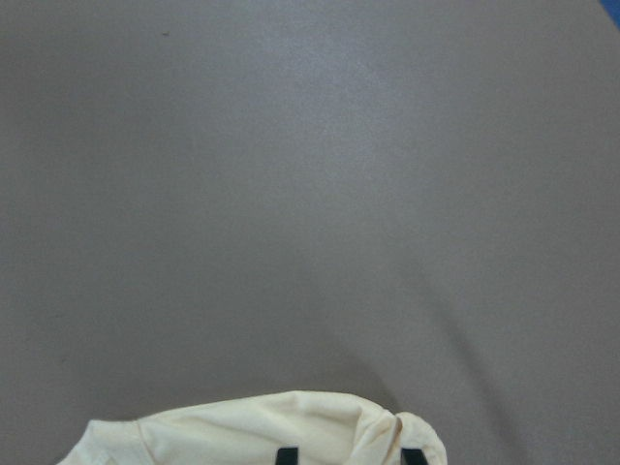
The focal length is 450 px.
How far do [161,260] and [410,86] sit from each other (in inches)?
6.04

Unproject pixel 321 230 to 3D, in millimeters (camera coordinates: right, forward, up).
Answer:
(5, 219, 0)

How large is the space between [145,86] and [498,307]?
21.1cm

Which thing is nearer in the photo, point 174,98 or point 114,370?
point 114,370

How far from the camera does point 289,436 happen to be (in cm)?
19.7

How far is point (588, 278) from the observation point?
0.207m

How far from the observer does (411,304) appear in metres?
0.210

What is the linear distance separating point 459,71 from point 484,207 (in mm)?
73

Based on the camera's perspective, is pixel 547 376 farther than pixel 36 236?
No

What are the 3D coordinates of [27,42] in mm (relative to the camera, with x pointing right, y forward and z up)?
(-159, 250, 106)

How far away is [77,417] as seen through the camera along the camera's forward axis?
210mm

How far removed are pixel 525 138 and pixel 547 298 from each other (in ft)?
0.259

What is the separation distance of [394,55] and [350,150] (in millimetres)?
57

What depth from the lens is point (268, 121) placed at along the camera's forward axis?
0.761 feet

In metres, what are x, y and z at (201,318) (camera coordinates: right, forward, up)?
(-0.053, 0.214, -0.042)

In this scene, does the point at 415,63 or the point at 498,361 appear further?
the point at 415,63

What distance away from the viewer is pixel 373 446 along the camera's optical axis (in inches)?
7.36

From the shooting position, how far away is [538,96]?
225 millimetres

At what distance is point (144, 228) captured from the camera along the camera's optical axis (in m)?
0.225

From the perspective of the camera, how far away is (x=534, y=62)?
229 millimetres

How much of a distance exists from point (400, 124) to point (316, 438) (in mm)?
154
